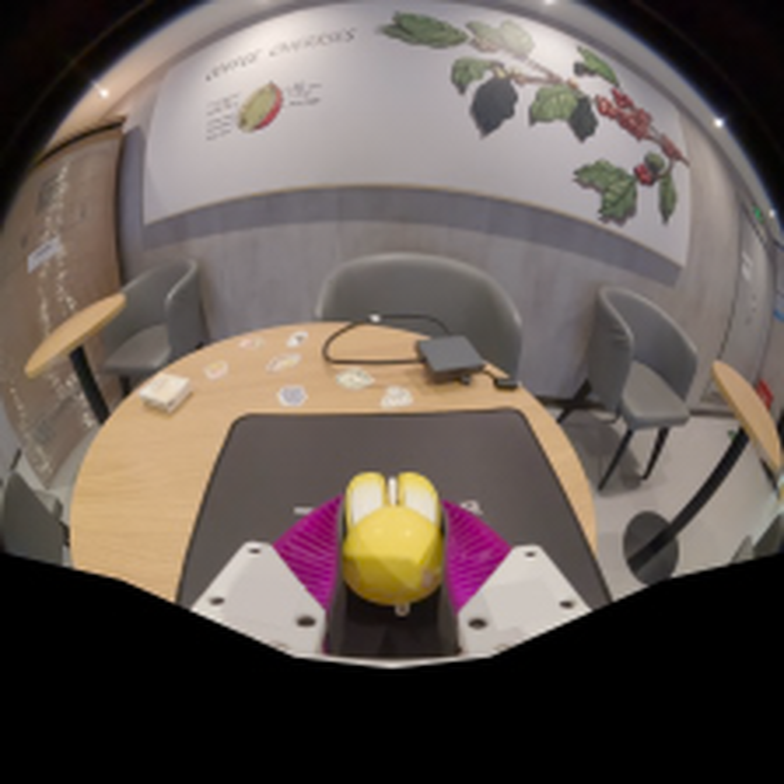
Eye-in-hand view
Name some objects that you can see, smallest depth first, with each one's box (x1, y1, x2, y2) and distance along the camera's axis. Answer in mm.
round wooden table: [70, 322, 595, 602], 208 mm
black desk mat: [178, 410, 612, 609], 240 mm
small white box: [140, 374, 192, 413], 289 mm
white sticker: [276, 385, 308, 406], 326 mm
white sticker: [382, 385, 413, 410], 333 mm
white sticker: [336, 368, 374, 388], 356 mm
white sticker: [203, 360, 228, 382], 365 mm
gray chair: [315, 252, 522, 378], 1013 mm
gray chair: [102, 259, 206, 382], 1344 mm

